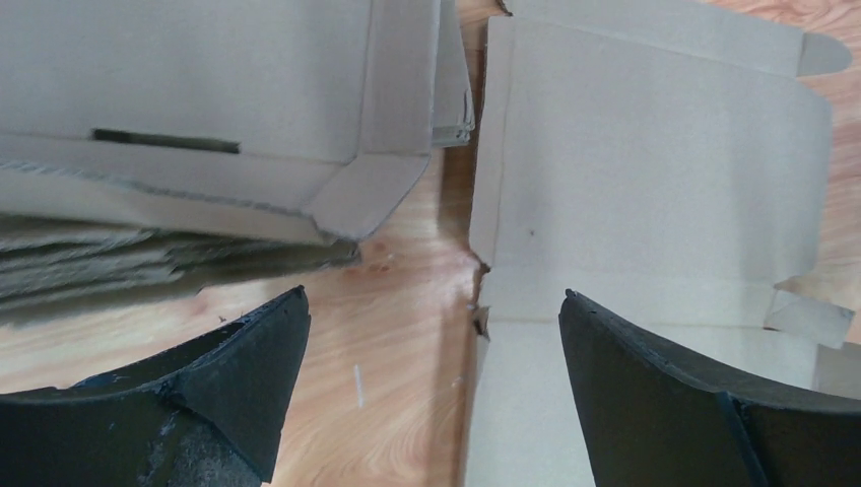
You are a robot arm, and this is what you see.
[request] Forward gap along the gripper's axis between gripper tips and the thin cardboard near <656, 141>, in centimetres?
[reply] 12.7 centimetres
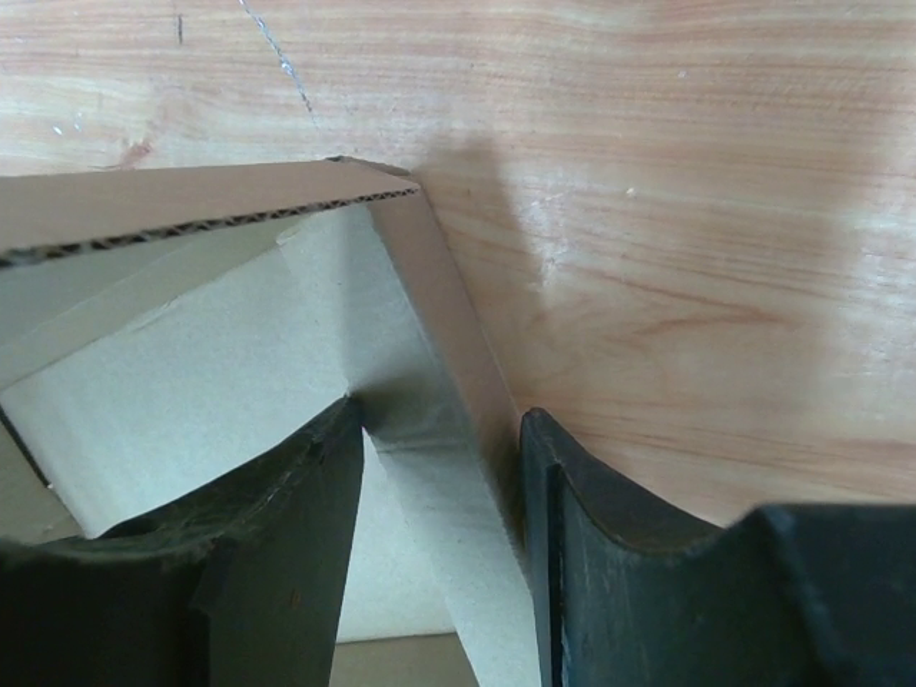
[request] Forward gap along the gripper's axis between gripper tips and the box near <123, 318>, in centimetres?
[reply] 4.2 centimetres
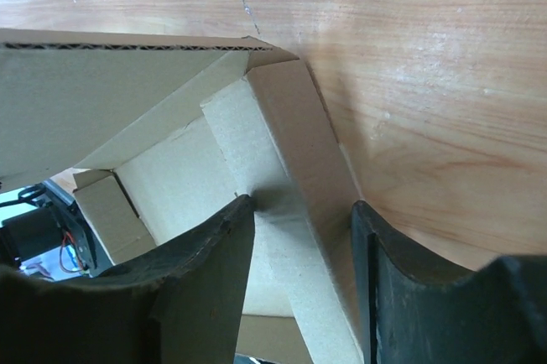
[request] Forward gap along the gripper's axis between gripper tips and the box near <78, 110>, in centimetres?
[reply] 1.2 centimetres
